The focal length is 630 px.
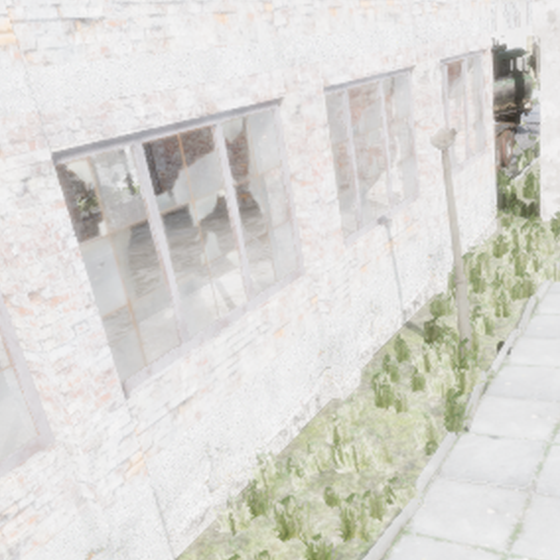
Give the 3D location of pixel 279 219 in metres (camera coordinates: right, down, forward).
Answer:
(-0.05, -0.71, 8.70)

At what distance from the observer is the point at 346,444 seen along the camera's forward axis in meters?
7.85

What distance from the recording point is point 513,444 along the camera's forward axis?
283 inches

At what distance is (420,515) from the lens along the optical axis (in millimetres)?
6271

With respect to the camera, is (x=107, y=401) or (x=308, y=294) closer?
(x=107, y=401)

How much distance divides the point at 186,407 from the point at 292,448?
2131 mm

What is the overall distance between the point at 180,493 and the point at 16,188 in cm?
344

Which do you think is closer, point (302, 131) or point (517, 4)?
point (302, 131)

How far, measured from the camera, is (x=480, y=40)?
14887 millimetres

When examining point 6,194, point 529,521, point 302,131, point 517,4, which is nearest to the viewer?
point 6,194

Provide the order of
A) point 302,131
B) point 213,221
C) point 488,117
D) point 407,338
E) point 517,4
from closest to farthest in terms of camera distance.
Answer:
point 302,131 → point 407,338 → point 488,117 → point 213,221 → point 517,4

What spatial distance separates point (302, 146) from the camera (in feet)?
26.9

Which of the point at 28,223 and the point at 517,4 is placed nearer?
the point at 28,223

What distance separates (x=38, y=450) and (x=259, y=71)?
4877 millimetres

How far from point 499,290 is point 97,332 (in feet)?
28.6

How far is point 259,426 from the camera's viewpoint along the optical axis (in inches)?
296

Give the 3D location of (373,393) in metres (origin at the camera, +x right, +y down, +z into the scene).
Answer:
(1.25, 1.61, 8.56)

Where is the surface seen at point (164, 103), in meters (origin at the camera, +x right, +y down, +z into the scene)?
(-1.12, -1.59, 6.26)

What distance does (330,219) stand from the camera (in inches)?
341

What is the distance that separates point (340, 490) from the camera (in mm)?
6918

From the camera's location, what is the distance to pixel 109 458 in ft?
17.0

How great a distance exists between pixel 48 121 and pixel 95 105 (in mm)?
544

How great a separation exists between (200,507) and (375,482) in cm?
201
